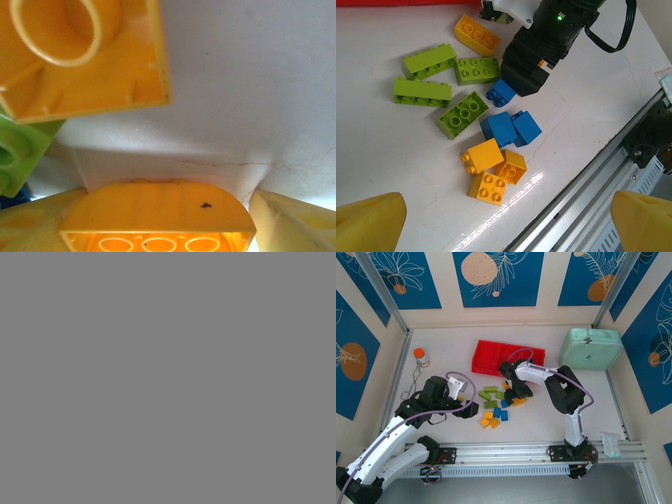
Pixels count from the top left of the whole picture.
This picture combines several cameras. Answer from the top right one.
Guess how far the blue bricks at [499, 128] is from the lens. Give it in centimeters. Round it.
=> 27
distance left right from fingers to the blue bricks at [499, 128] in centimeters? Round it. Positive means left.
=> +1
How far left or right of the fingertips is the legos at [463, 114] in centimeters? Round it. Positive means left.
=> +6
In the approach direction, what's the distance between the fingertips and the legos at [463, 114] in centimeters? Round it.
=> 18
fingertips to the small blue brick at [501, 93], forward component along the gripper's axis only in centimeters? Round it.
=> 20
